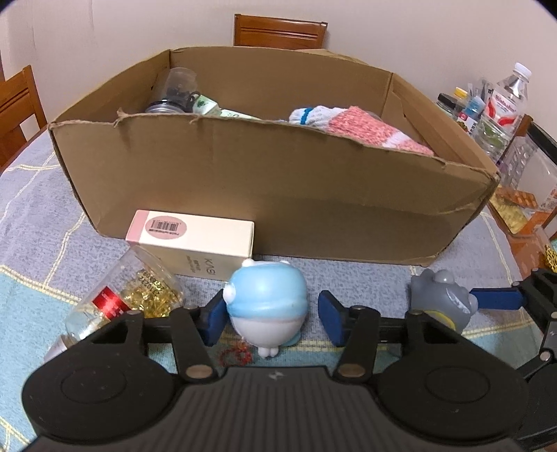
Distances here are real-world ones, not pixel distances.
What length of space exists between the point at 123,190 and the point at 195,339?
0.109 meters

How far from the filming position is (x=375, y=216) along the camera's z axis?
14.7cm

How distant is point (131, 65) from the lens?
0.574 feet

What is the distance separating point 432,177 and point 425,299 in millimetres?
80

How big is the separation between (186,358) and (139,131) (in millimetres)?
102

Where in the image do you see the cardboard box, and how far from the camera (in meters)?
[260, 181], 0.129 meters

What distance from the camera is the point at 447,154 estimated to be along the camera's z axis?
17.3 cm

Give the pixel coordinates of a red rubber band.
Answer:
(236, 355)

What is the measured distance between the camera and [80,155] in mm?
117

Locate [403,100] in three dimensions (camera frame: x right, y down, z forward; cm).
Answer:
(14.5, -15.1, 23.9)

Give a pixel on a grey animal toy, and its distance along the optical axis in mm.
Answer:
(441,298), 136 mm

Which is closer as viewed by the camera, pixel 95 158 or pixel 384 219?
pixel 95 158

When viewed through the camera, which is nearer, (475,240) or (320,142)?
(320,142)

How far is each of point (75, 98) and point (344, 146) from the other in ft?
5.508

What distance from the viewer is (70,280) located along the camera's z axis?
5.99 inches

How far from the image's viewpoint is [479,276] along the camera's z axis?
19.4 centimetres

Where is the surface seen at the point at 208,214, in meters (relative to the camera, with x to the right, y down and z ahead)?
(-0.040, -0.012, 0.151)

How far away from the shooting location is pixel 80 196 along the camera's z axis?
0.146 metres

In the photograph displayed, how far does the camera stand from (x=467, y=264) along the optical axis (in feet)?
0.664
